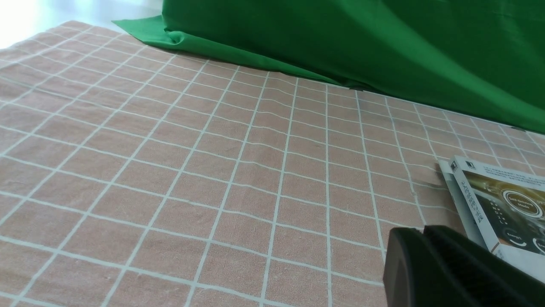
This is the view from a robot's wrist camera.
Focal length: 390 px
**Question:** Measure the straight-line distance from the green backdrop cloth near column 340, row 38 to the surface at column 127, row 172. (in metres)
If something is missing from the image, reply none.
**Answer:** It's about 0.399 m.

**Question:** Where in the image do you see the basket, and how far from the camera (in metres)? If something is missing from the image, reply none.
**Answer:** none

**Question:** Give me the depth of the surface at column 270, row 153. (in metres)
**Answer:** Maybe 0.472 m.

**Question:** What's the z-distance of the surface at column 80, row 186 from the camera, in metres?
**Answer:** Maybe 0.369 m.

